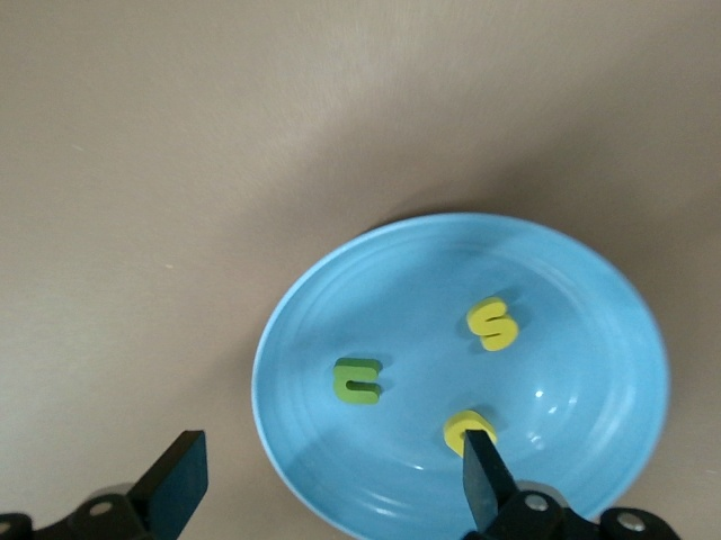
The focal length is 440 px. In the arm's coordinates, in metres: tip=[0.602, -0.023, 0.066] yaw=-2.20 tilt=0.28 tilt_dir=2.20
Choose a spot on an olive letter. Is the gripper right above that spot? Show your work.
Olive letter: at (358, 379)
Going straight down, the gripper lands at: (354, 351)
Error right in the image ≈ 0.002 m
Error up in the image ≈ -0.017 m
Image right, in the arm's axes = (cos(yaw), sin(yaw)) = (cos(-2.20), sin(-2.20)) = (-0.589, -0.808)
Image up, in the arm's axes = (-sin(yaw), cos(yaw)) = (0.808, -0.589)
Move = error right × image right + error up × image up = 0.002 × (-0.589, -0.808) + (-0.017) × (0.808, -0.589) = (-0.015, 0.008) m
Goal = tip + move = (0.602, -0.023) + (-0.015, 0.008) = (0.587, -0.015) m
Length of the move = √((-0.015)² + 0.008²) = 0.017 m
Lined up (within 0.02 m)? 0.017 < 0.02, so yes
